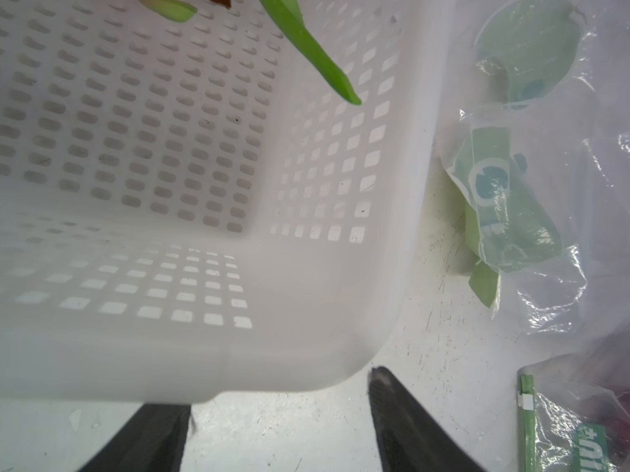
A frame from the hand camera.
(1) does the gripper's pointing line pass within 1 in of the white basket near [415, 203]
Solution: No.
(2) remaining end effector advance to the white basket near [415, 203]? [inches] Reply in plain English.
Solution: Projected onto the approach axis, the distance from the fingertips to the white basket near [415, 203] comes to 1.3 in.
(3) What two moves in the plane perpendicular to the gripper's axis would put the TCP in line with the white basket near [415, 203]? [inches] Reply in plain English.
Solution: The sideways and vertical offset from the gripper's axis to the white basket near [415, 203] is 2.0 in to the right and 2.0 in up.
